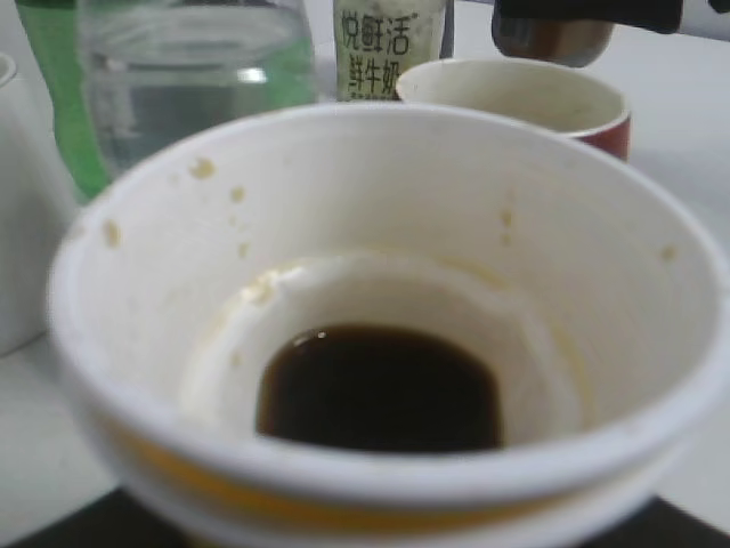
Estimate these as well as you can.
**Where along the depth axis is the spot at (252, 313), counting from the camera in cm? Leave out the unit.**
9.3

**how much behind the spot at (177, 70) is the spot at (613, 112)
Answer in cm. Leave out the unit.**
6.0

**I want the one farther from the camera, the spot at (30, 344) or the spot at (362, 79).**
spot at (362, 79)

